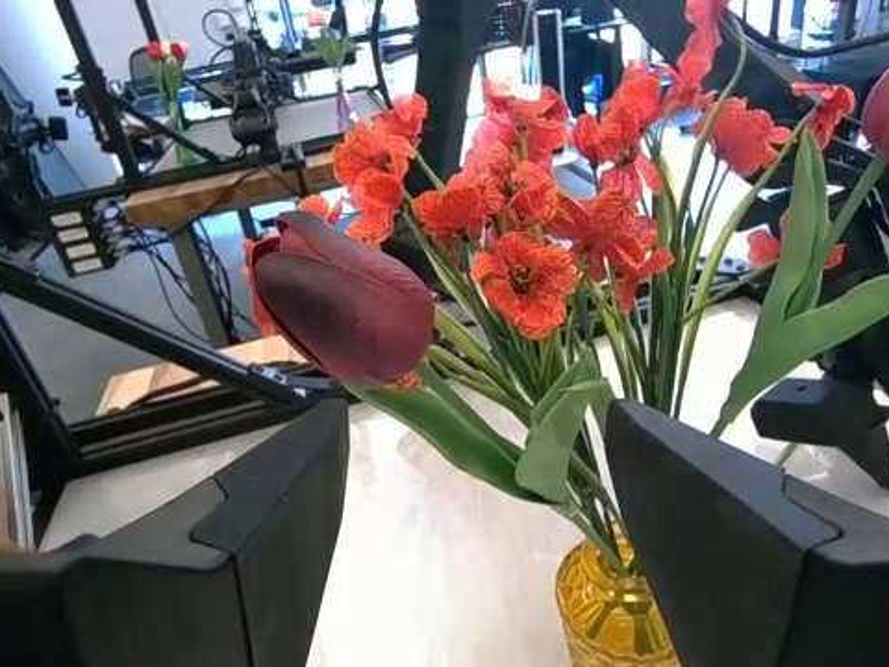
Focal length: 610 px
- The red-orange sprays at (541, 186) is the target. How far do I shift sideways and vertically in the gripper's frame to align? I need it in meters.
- The gripper should go 0.023 m right and 0.030 m up.
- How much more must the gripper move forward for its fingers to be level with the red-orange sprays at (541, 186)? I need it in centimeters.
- 10.3 cm or so.
